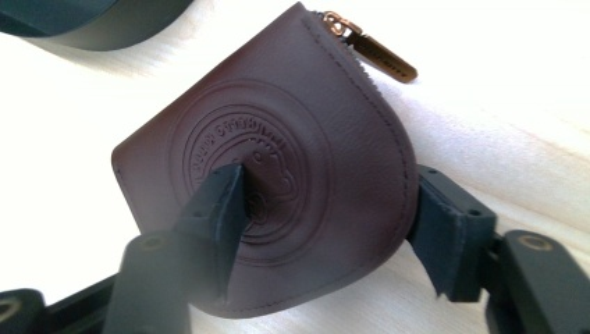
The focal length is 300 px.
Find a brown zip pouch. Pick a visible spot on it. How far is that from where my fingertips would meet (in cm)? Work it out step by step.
Where the fingertips would meet: at (318, 190), depth ≈ 11.2 cm
Brown zip pouch: at (285, 113), depth ≈ 9.6 cm
Ahead = object depth - fingertip depth = 9.6 - 11.2 = -1.6 cm
Right of the fingertips ≈ -1.2 cm
Down from the fingertips ≈ -2.5 cm
Distance = sqrt(ahead^2 + right^2 + down^2) = sqrt((-1.6)^2 + (-1.2)^2 + (-2.5)^2) = 3.2 cm
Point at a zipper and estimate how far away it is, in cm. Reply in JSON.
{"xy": [377, 54], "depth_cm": 10.9}
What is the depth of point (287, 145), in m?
0.098
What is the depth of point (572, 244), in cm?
10.4
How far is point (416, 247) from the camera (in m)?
0.086
